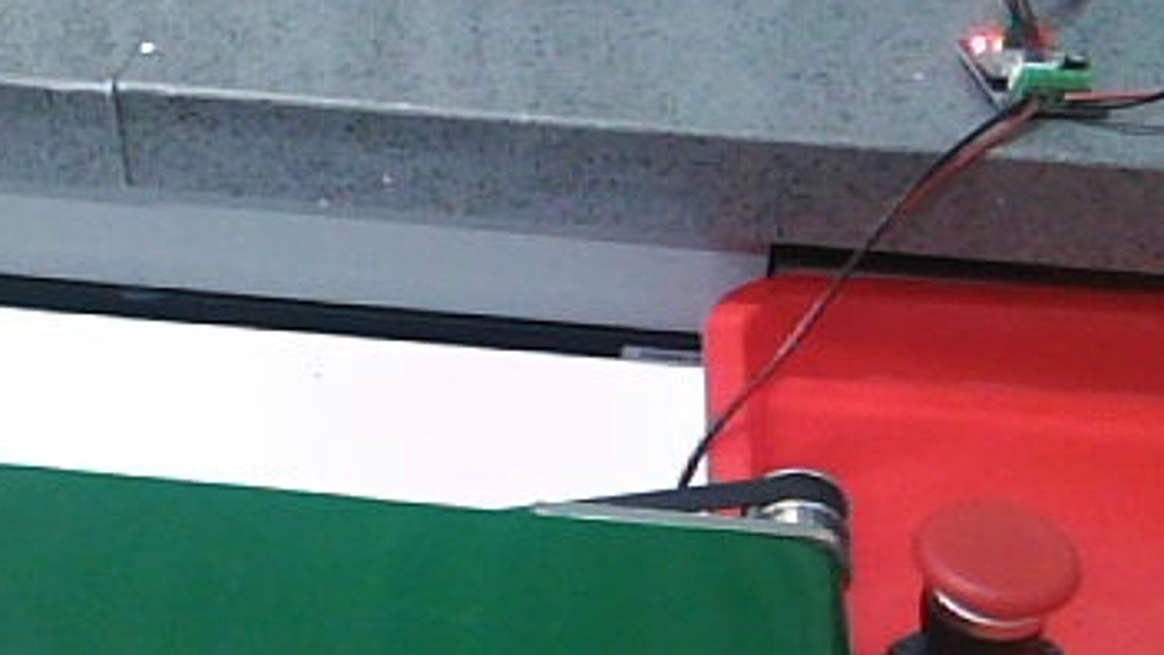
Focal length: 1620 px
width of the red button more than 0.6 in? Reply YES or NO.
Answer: YES
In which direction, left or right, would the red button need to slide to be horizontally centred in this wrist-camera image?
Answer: left
